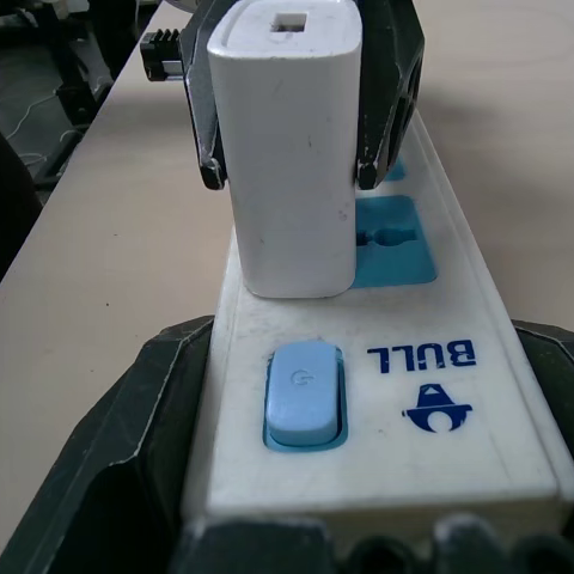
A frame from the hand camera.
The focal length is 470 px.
Any idea how wide the blue switch is, in meters? Return JSON.
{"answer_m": 0.01}
Depth of the power strip from the viewer, in meters? Return JSON.
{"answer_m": 0.08}
Give an estimate of the distance between the power strip and the blue switch. (in meters) Return JSON.
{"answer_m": 0.02}
